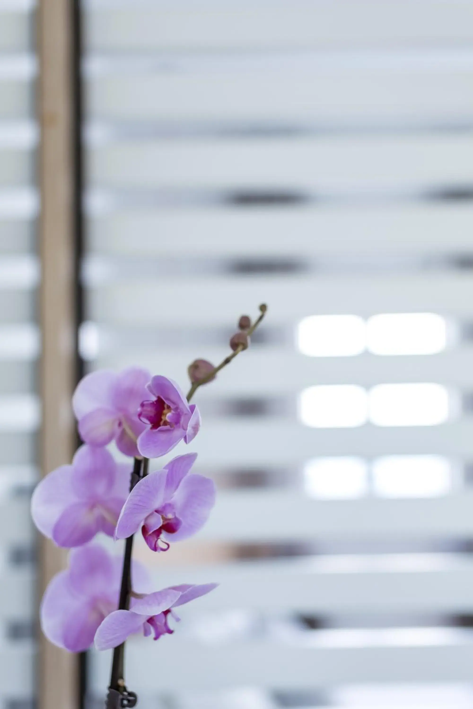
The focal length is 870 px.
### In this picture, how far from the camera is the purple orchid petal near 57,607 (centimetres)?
approx. 56.9 cm

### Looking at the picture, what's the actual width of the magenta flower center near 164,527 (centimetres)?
approx. 1.9 cm

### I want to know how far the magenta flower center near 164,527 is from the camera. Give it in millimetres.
approx. 527 mm

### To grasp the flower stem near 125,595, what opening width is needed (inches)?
approx. 0.2 in

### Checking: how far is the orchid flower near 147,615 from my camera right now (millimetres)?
approx. 511 mm

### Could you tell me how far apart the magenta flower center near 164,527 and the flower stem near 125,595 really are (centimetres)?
approx. 5.7 cm

